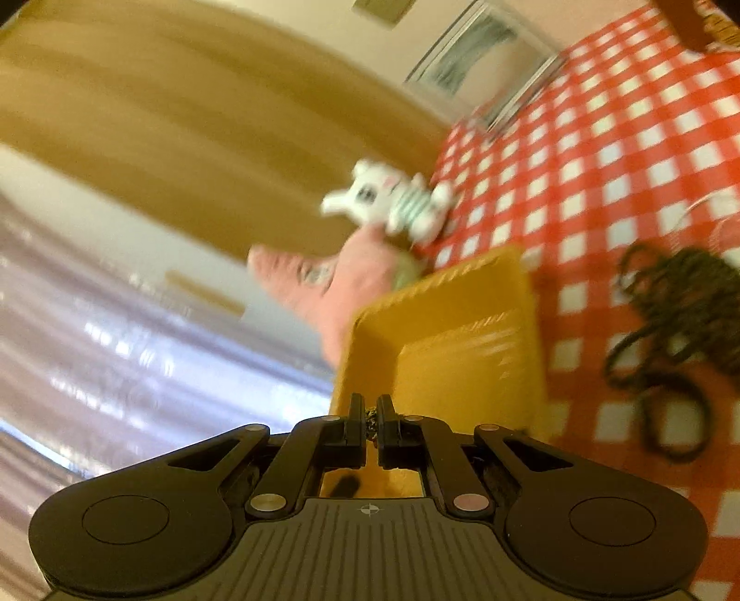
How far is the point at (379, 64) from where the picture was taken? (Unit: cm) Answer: Looks like 58.5cm.
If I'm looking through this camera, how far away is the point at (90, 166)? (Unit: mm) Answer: Its depth is about 368mm.
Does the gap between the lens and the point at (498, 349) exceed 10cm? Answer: Yep.
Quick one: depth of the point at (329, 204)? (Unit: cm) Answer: 52.5cm.
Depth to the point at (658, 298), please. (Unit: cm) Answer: I'd say 17.8cm.
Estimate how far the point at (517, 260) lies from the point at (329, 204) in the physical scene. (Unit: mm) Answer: Approximately 339mm.
